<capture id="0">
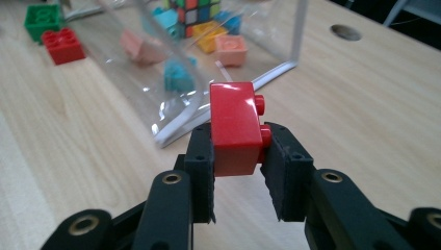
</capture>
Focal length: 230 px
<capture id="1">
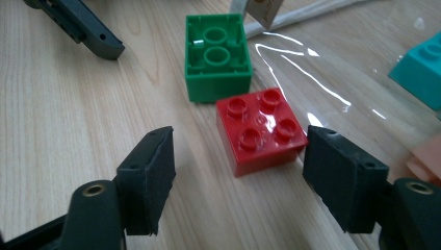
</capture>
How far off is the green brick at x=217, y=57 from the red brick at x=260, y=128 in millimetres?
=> approximately 45 mm
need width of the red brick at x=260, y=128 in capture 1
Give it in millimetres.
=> approximately 29 mm
